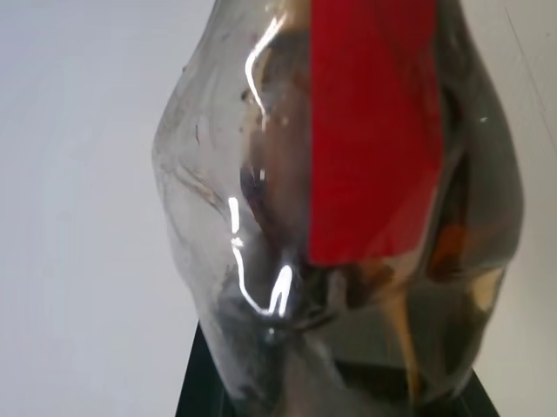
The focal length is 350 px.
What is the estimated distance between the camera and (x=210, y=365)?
6.4cm

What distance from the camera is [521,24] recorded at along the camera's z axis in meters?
0.233

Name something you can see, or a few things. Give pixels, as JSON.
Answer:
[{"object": "plain red label strip", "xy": [375, 130]}, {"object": "bottle", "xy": [348, 217]}]

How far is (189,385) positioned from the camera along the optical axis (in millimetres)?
62

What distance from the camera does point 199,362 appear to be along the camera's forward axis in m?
0.065
